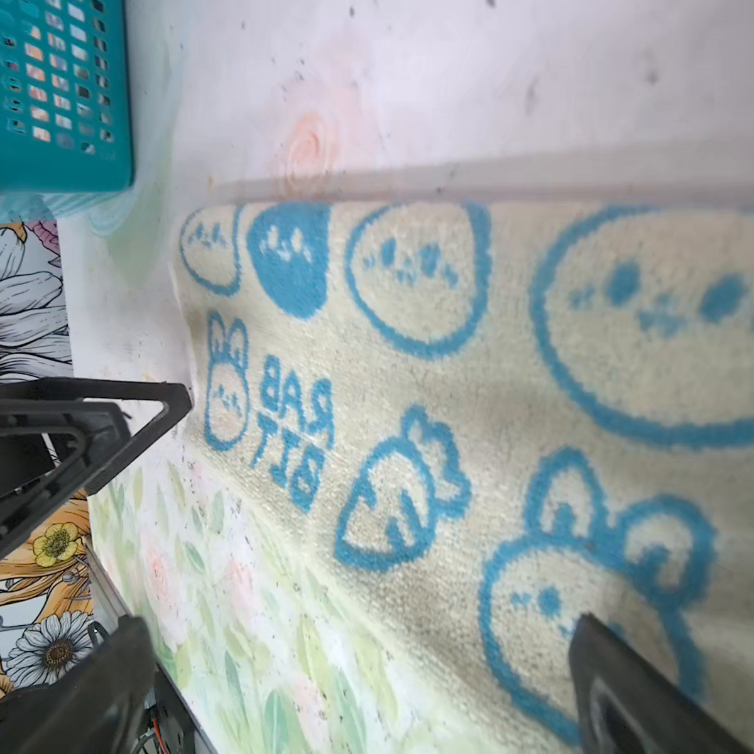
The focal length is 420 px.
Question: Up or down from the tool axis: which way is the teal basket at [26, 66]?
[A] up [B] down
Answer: A

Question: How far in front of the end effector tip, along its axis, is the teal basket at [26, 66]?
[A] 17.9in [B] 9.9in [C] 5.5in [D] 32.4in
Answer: B

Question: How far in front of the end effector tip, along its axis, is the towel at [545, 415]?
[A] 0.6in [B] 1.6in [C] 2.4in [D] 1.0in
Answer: D

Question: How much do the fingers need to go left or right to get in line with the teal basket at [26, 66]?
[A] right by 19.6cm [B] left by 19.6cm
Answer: B

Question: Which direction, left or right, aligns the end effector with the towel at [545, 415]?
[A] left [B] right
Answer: B

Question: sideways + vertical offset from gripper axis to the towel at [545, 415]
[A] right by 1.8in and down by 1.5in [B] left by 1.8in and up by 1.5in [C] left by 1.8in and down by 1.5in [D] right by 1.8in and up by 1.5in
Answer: D

